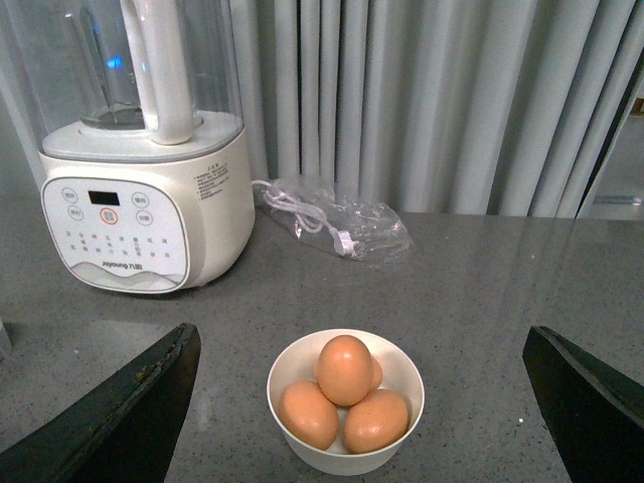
How far does the camera sit from the white bowl located at (346, 458)? Reply in plain English.
Answer:
It's roughly 260 mm from the lens.
How much should the hand move up or down, in its own frame, to line up with the white bowl located at (346, 458)? Reply in plain English.
Answer:
About 180 mm down.
